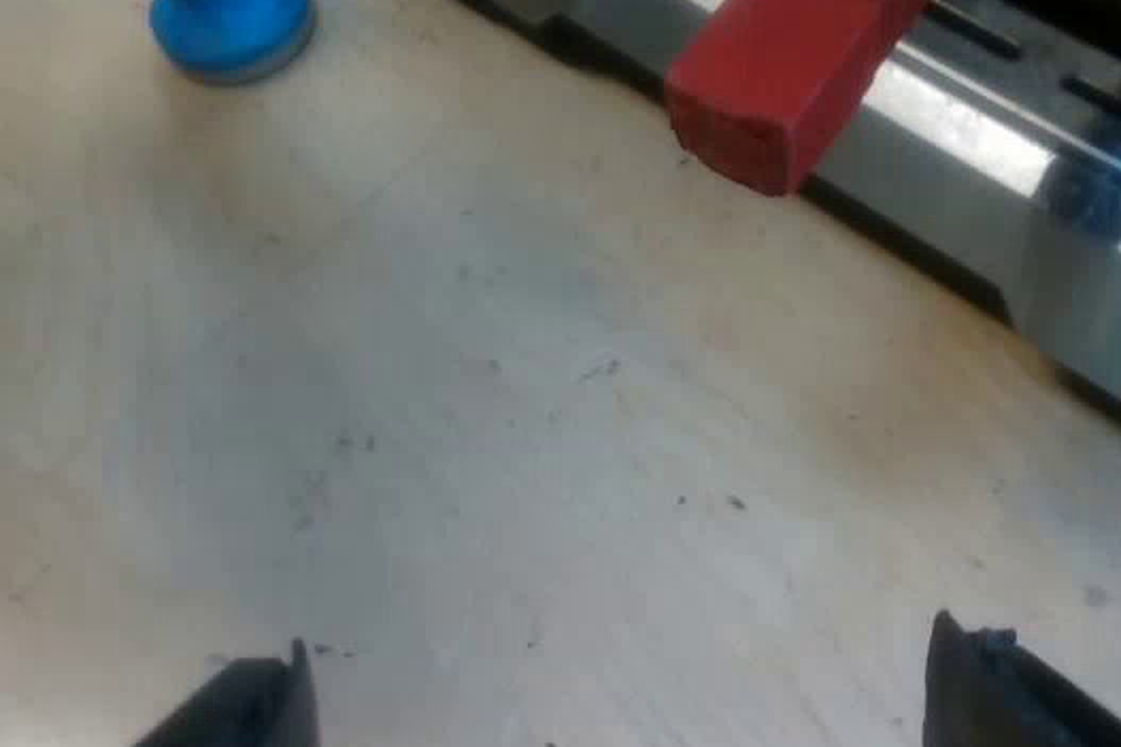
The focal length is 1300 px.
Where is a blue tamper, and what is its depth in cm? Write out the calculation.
Position in the image: (230, 7)
Edge pixels: (149, 13), (315, 13)
Apparent size = 315 − 149 = 166 px
Real size ≈ 5.1 cm
Distance = focal length × real size ÷ apparent size = 1300 × 5.1 ÷ 166 = 39.9 cm
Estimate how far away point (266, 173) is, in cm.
38.9
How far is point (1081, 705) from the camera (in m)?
0.099
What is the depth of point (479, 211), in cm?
37.2
